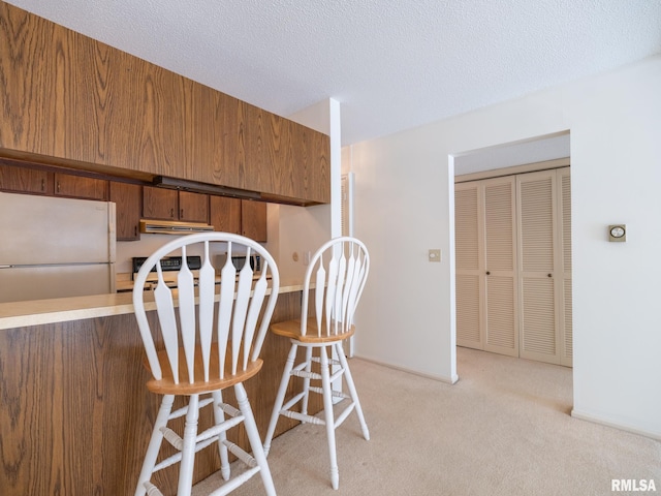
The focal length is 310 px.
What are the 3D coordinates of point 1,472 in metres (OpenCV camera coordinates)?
(-1.07, 0.73, 1.01)

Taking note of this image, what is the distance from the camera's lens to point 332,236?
2.32 meters

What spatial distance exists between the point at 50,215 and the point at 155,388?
86.0 inches

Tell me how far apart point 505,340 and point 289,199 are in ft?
9.30

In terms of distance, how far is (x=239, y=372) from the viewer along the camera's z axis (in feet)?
3.76

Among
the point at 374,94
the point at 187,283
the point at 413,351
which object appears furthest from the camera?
the point at 413,351

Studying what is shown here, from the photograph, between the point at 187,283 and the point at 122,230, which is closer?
the point at 187,283

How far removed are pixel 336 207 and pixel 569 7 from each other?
64.1 inches

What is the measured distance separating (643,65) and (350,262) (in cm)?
212

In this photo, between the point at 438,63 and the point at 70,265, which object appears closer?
the point at 438,63

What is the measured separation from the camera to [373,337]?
10.3 ft

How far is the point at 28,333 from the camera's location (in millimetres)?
1064

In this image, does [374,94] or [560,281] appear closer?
[374,94]

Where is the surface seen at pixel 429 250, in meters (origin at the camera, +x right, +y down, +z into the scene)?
(0.88, 0.02, 2.76)

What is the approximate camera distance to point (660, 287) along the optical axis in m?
1.80

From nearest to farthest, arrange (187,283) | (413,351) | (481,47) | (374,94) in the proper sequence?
1. (187,283)
2. (481,47)
3. (374,94)
4. (413,351)

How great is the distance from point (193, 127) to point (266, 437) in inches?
64.7

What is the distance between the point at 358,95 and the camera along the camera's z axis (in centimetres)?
226

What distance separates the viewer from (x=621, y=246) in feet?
6.26

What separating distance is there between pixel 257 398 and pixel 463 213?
9.99 ft

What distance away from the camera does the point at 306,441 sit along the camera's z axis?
1.82 metres

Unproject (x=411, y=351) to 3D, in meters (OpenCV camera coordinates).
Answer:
(0.75, 0.96, 2.87)

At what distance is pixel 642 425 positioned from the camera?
72.5 inches
